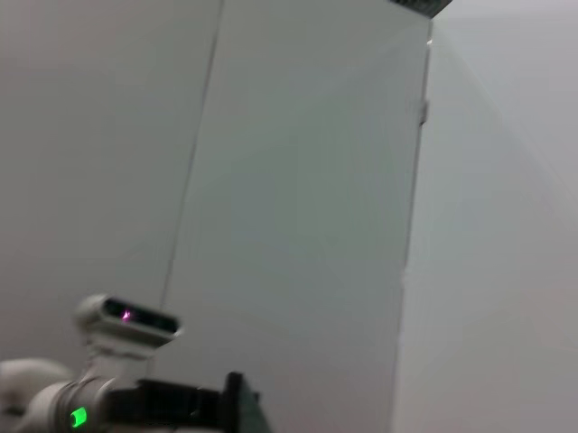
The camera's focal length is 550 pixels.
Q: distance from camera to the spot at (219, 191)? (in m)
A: About 0.82 meters.
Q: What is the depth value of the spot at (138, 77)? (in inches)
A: About 31 inches.
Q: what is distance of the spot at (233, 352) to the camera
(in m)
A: About 0.81 meters.
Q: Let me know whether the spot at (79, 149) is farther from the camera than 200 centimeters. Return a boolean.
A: False
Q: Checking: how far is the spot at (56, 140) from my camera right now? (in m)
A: About 0.74 meters.
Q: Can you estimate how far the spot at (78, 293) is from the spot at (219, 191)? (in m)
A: About 0.24 meters.
